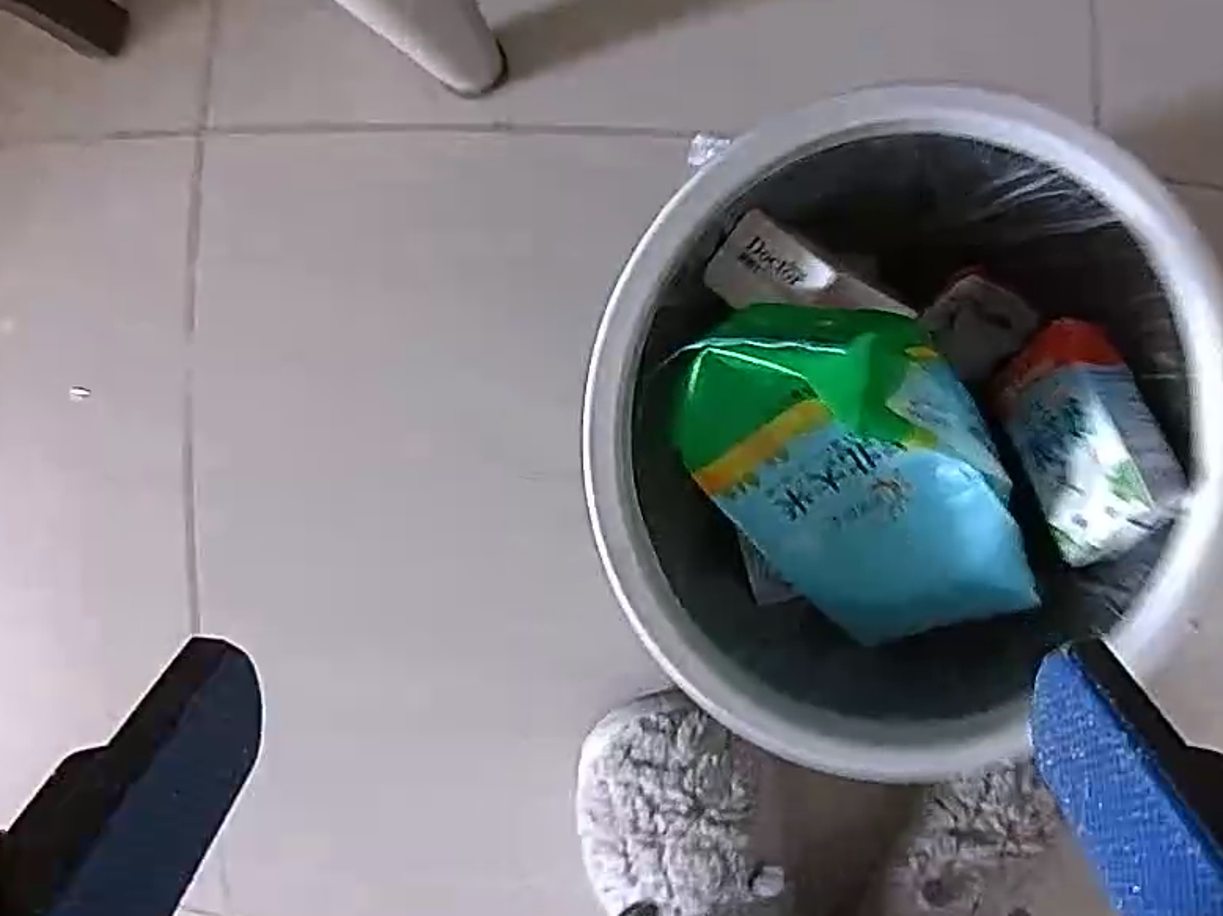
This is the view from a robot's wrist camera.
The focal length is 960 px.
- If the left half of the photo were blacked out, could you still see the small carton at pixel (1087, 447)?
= yes
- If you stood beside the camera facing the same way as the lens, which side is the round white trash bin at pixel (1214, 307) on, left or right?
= right
